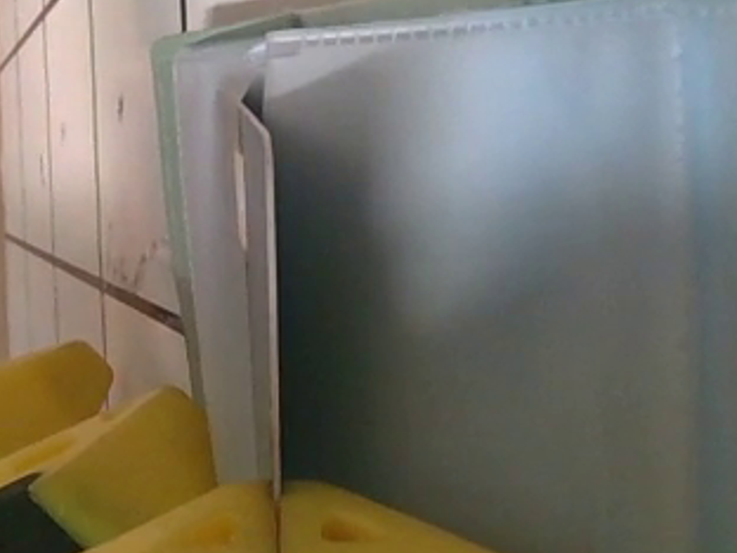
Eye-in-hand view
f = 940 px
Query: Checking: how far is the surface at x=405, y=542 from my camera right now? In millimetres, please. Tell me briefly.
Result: That's 79 millimeters.
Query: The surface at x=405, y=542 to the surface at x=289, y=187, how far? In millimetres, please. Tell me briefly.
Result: Around 46 millimeters.
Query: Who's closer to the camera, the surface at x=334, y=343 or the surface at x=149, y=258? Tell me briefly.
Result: The surface at x=334, y=343 is closer to the camera.
